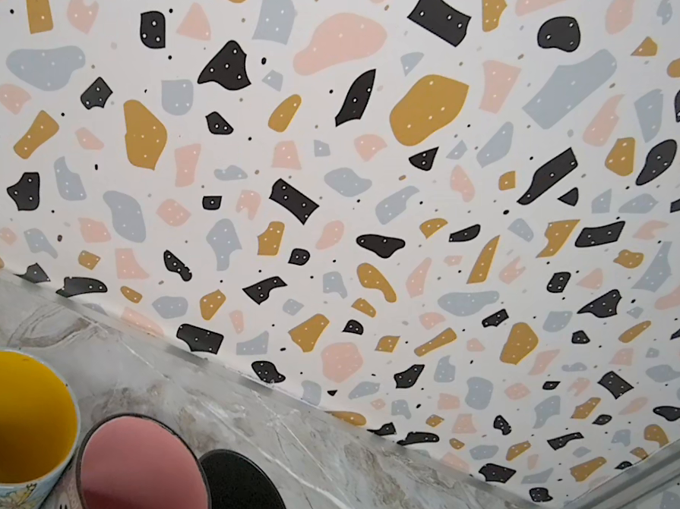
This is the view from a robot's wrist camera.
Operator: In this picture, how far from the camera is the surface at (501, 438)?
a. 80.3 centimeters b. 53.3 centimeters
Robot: a
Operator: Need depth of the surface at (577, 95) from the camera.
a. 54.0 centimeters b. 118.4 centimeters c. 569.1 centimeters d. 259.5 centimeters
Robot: a
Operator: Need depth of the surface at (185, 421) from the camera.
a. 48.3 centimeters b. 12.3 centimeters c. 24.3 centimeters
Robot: a
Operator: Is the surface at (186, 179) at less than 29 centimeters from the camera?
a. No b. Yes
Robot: a
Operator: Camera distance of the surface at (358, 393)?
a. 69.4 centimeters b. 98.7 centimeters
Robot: a
